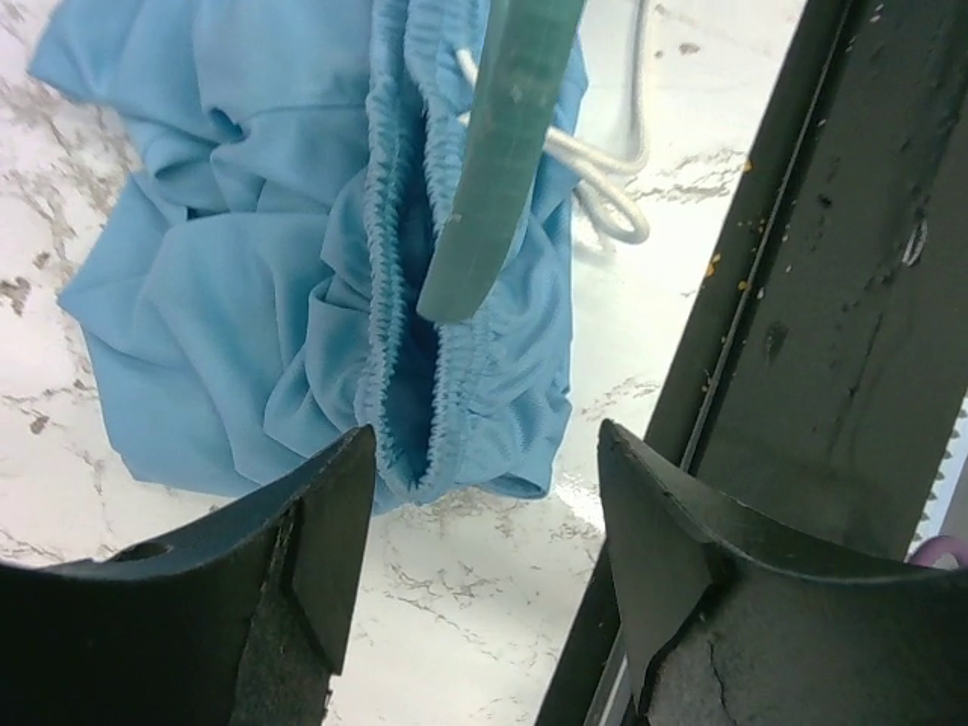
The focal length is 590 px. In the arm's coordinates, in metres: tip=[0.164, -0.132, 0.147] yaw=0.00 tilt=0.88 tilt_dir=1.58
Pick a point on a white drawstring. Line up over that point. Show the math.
White drawstring: at (590, 162)
Spot straight below the gripper: (492, 410)
Error right in the image ≈ 0.041 m
Error up in the image ≈ 0.101 m
Image right, in the arm's axes = (cos(yaw), sin(yaw)) = (cos(0.00), sin(0.00)) = (1.000, 0.000)
Image up, in the arm's axes = (-sin(yaw), cos(yaw)) = (0.000, 1.000)
Move = error right * image right + error up * image up = 0.041 * (1.000, 0.000) + 0.101 * (0.000, 1.000) = (0.041, 0.101) m
New position = tip + move = (0.164, -0.132) + (0.041, 0.101) = (0.205, -0.031) m
Length of the move = sqrt(0.041^2 + 0.101^2) = 0.109 m
Lined up before the move (within 0.02 m)? 0.109 >= 0.02, so no
